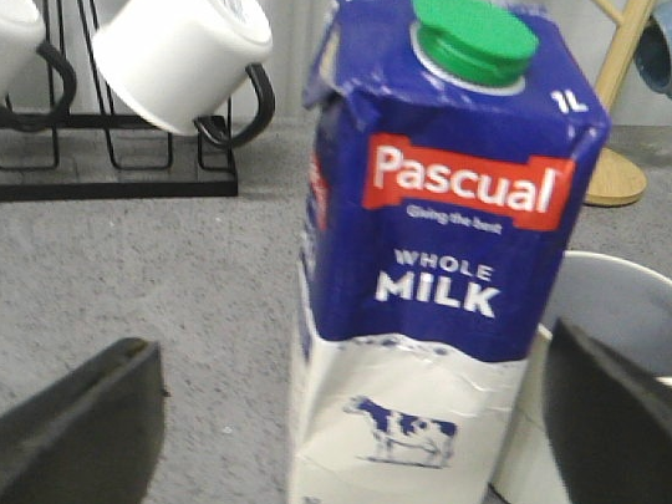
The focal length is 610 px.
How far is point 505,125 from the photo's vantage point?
14.9cm

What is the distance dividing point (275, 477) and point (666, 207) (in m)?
0.441

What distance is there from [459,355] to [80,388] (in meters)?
0.128

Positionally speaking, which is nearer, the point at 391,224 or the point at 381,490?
the point at 391,224

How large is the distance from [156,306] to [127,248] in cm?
6.5

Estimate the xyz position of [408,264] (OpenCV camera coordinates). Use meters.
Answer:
(0.021, 0.004, 0.172)

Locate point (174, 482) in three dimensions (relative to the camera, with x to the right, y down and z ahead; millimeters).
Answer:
(-70, 100, 272)

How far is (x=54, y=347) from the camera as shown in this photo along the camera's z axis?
331 mm

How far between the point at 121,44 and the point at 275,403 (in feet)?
0.813

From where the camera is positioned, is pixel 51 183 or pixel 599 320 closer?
pixel 599 320

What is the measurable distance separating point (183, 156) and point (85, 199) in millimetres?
93

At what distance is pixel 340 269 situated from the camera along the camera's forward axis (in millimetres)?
174

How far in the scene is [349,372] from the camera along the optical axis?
0.635ft

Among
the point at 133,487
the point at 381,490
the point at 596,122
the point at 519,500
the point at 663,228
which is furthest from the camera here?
the point at 663,228

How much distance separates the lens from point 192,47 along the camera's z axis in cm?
38.1

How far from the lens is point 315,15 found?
1.929 feet

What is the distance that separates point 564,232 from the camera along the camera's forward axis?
16.6 centimetres

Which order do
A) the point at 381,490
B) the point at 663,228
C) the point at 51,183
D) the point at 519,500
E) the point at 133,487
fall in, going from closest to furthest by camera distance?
the point at 133,487 < the point at 381,490 < the point at 519,500 < the point at 51,183 < the point at 663,228

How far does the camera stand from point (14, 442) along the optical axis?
71 mm

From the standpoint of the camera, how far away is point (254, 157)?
0.540m

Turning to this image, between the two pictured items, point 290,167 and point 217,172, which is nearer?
point 217,172

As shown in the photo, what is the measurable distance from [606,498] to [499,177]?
89 mm

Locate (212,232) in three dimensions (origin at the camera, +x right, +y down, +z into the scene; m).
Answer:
(-0.088, -0.014, 0.436)
